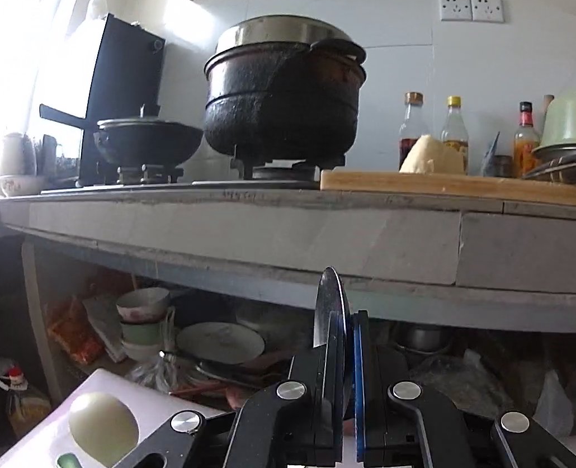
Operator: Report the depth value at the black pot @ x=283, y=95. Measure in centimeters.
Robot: About 45.1 centimeters
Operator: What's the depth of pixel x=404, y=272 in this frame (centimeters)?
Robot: About 24.2 centimeters
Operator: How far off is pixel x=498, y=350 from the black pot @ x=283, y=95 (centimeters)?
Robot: About 56.3 centimeters
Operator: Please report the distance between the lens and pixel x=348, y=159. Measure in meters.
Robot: About 0.835 meters
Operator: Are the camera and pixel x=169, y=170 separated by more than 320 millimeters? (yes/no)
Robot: Yes
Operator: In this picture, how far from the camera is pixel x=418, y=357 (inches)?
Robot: About 25.3 inches
